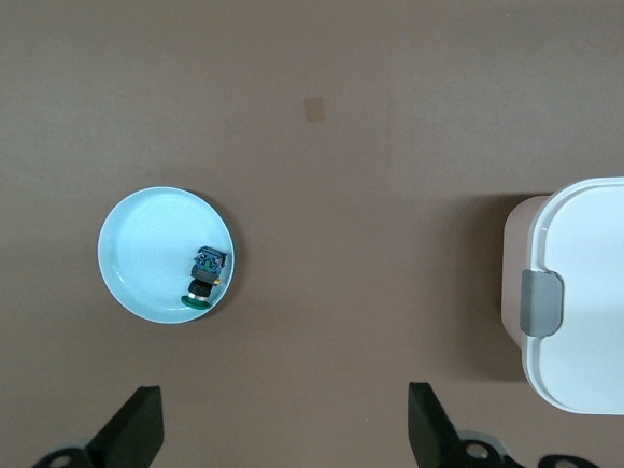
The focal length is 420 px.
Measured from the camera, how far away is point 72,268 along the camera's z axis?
0.58 metres

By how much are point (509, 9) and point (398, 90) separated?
166 millimetres

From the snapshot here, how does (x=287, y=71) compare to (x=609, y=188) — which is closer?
(x=609, y=188)

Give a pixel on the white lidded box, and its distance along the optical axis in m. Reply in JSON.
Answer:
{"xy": [601, 295], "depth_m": 0.397}

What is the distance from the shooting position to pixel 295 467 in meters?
0.60

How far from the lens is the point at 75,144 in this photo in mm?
561

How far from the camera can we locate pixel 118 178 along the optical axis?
0.56 metres

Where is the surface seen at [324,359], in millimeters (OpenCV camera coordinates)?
(17, 176, 582)

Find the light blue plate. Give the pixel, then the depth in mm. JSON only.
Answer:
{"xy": [144, 255], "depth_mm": 571}

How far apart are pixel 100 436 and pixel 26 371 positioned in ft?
2.06

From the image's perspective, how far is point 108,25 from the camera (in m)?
0.54

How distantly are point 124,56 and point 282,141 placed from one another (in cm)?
23.5

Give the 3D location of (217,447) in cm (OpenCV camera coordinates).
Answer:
(-13.8, 31.2, 60.7)

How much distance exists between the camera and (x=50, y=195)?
0.57 metres

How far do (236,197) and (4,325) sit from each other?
0.39m

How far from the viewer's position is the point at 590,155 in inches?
20.76

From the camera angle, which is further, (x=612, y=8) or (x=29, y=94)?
(x=29, y=94)

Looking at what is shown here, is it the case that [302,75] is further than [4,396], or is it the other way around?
[4,396]

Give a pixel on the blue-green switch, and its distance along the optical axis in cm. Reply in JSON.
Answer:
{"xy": [204, 278], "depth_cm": 54.2}

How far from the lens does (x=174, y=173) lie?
0.56 metres
